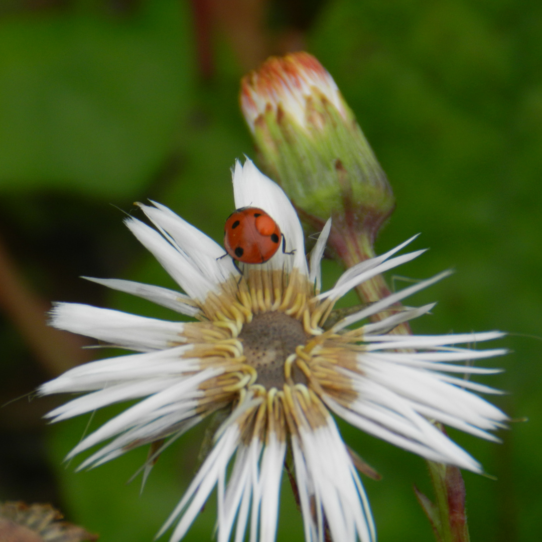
What depth would a depth sensor at the camera report for the flower center disc at pixel 272,347 (m)?
0.096

What's the distance to the red ladybug shell at pixel 252,236 from the camera position (m)?
0.094

Estimate depth: the surface at 414,373. Answer in m.
0.091

Now determine: the surface at 214,398 or the surface at 483,12, which is farther from the camera?
surface at 483,12

Is the green flower bud at pixel 316,148 in excess of 0.2 metres from the lens?
no

I'd like the distance from the camera to the surface at 176,346. Answer in m.
0.095

